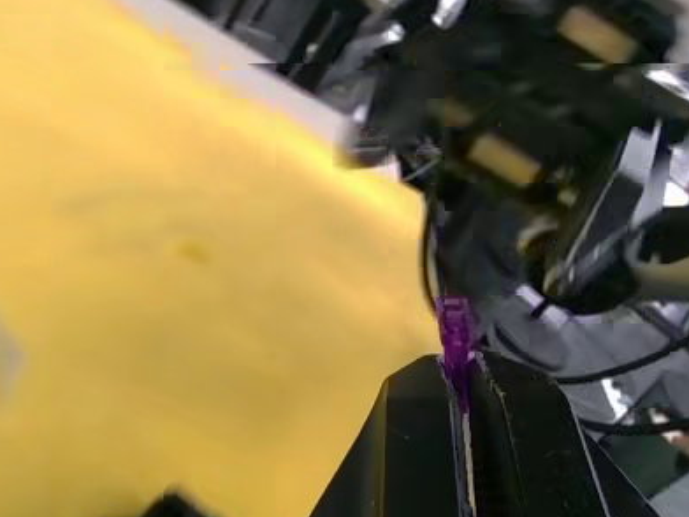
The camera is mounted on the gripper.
How far does the spot at (644, 187) lie from the point of view of this shot, in millimetres? No need to be exact. Leave out the unit.
160
Of the spot at (568, 171) and the spot at (419, 449), is the latter farther from the camera? Yes or no?
no
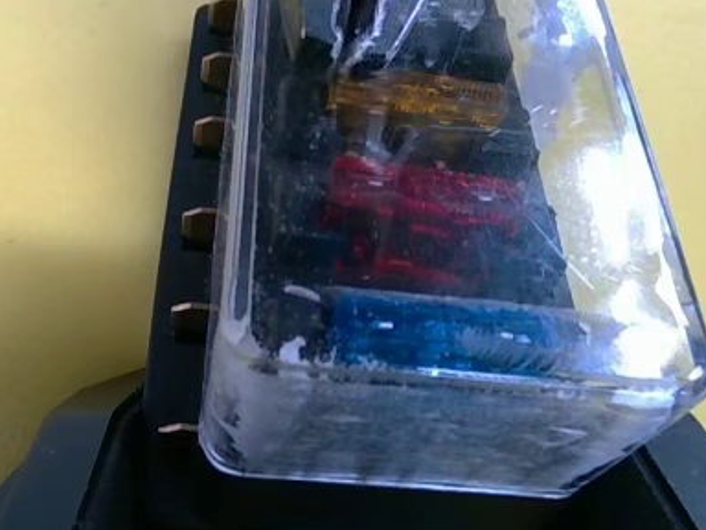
How far does the spot at (8, 122) lie from the point of view of this shot, in millimetres? No need to be exact. Leave out the unit.
116
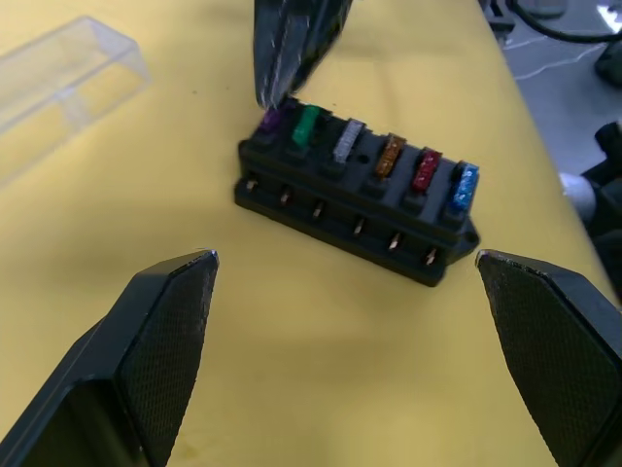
How far does the spot at (186, 353) lie from the point of view of this shot, in millimetres? No need to be exact. Leave out the unit.
78
